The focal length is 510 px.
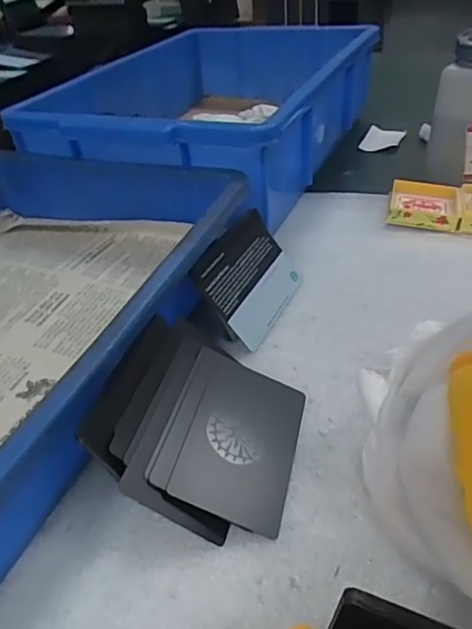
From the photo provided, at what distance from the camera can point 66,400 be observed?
0.21 meters

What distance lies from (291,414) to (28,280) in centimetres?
22.5

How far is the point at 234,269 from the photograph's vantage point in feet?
1.08

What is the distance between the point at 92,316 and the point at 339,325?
164mm

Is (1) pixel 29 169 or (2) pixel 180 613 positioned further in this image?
(1) pixel 29 169

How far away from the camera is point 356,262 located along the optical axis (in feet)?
1.27

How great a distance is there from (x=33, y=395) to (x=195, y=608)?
154 millimetres

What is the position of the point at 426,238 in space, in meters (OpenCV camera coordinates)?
(0.150, -0.060, 0.406)

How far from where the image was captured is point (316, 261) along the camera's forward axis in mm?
390

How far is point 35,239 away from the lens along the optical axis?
42.7 centimetres

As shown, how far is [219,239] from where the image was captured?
0.32 m

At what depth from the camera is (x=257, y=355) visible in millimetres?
312

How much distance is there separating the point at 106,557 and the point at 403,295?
0.801 ft

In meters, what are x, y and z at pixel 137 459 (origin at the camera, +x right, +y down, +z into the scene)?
(-0.044, 0.065, 0.228)

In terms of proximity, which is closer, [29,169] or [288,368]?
[288,368]

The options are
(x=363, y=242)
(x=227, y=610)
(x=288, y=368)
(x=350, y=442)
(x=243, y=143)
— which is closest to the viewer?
(x=227, y=610)

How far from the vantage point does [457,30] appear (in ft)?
7.90

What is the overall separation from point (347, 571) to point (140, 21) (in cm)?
63.2

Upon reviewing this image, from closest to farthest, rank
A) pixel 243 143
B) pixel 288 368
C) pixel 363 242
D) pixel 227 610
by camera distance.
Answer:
pixel 227 610
pixel 288 368
pixel 243 143
pixel 363 242

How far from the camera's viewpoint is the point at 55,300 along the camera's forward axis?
35.9cm

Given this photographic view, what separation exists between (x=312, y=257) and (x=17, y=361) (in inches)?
8.69

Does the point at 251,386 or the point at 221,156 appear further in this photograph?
the point at 221,156

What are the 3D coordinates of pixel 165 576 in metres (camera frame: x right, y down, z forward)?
(-0.030, 0.111, 0.216)
